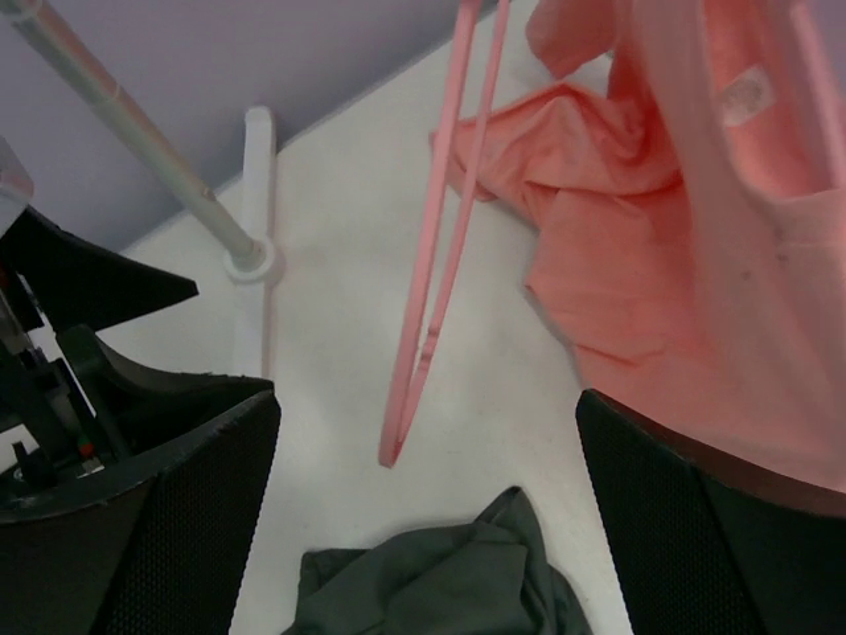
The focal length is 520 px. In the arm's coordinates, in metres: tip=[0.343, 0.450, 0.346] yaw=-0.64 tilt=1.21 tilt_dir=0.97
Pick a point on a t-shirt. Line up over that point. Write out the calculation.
T-shirt: pixel (436, 582)
Where the gripper would land: (467, 468)
Gap right in the picture ≈ -0.023 m
Gap up in the picture ≈ -0.087 m
Picture right, in the arm's axes = (cos(yaw), sin(yaw)) = (cos(-0.64), sin(-0.64)) = (0.802, -0.597)
Picture up, in the arm's axes = (-sin(yaw), cos(yaw)) = (0.597, 0.802)
Move = gap right · picture right + gap up · picture up = -0.023 · (0.802, -0.597) + (-0.087) · (0.597, 0.802) = (-0.070, -0.056) m
Target = tip + move = (0.343, 0.450) + (-0.070, -0.056) = (0.273, 0.394) m
Distance to move = √((-0.070)² + (-0.056)²) = 0.090 m
Lined up before moving (within 0.02 m)? 0.090 ≥ 0.02, so no
